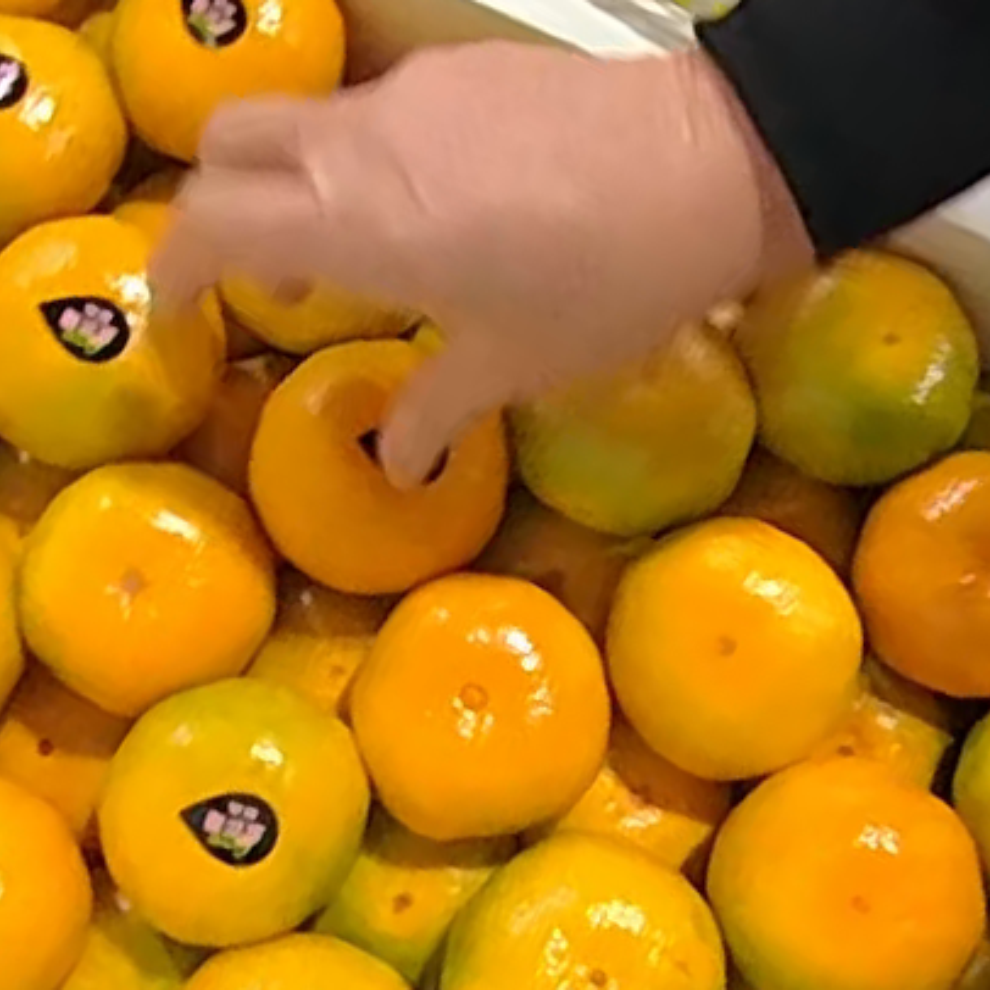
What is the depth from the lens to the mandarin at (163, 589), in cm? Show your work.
Edges: (19, 589), (276, 589)
Actual size across the line of sight ≈ 6.9 cm
Size in the image = 276 - 19 = 257 px
Focal length ≈ 1360 px
Depth = focal length · actual size / size in the image = 1360 · 6.9 / 257 = 36.5 cm
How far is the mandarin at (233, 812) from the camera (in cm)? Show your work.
Edges: (96, 812), (368, 812)
Actual size across the line of sight ≈ 7.0 cm
Size in the image = 368 - 96 = 272 px
Depth = focal length · actual size / size in the image = 1360 · 7.0 / 272 = 35.0 cm
